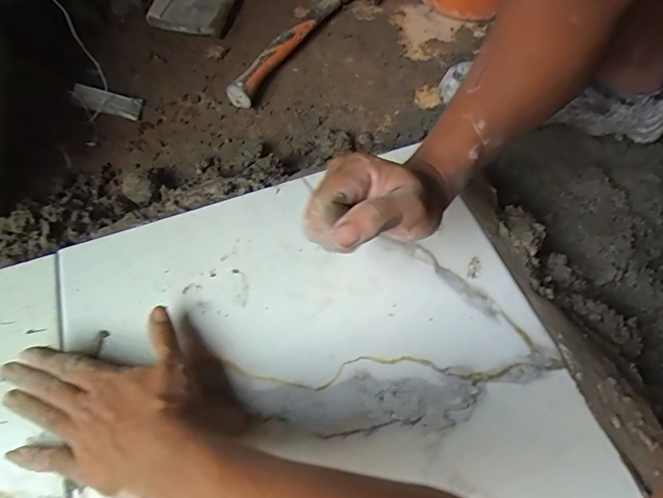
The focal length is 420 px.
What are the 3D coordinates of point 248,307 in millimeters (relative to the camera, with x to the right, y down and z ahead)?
(-75, 53, 386)

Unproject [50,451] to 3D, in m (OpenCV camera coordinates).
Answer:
(-0.212, 0.152, 0.319)

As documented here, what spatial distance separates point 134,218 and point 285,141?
22.7cm

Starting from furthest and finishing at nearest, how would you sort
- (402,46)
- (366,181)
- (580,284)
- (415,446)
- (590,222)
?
(402,46)
(590,222)
(580,284)
(415,446)
(366,181)

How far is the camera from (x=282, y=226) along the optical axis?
0.424m

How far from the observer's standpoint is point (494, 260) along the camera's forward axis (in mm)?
399

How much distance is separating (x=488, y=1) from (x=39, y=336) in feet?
2.379

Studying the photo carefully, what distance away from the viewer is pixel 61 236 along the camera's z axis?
17.56 inches

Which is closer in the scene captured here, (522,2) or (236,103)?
(522,2)

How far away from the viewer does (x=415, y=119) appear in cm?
59.2

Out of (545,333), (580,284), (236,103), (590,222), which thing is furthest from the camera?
(236,103)

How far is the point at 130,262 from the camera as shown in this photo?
413 mm

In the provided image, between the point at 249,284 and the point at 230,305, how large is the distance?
2.5 cm

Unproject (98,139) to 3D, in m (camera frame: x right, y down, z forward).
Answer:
(-0.316, -0.149, 0.576)

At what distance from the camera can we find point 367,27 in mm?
691

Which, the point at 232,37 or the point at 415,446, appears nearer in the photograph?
the point at 415,446

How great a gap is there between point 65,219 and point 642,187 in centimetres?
66.4

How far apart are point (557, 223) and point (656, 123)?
0.595ft

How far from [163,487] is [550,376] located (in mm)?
299

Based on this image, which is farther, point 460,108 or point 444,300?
point 444,300

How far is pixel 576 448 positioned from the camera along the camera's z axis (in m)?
0.322

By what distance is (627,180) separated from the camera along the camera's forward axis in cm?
51.1

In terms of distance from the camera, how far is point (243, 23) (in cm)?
70.5
